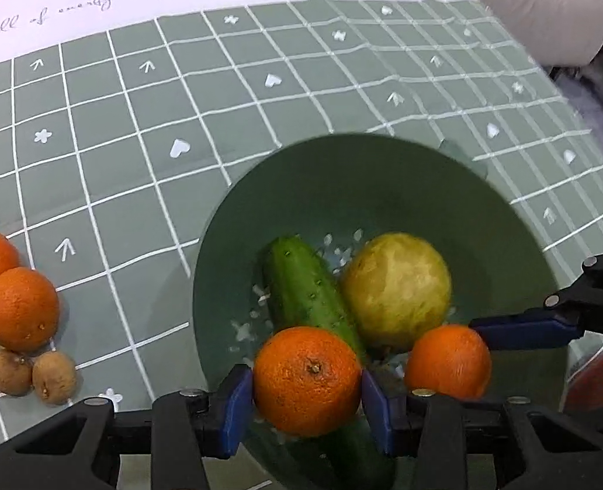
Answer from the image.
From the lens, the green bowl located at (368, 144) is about 9.3 in away.
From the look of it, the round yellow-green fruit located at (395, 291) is 8.5 in from the camera.
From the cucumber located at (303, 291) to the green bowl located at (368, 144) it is 3.5 in.
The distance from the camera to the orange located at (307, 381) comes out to 5.4 in.
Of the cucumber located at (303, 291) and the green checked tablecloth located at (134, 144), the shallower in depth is the cucumber.
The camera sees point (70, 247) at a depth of 9.7 in.
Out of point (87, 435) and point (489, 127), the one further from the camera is point (489, 127).
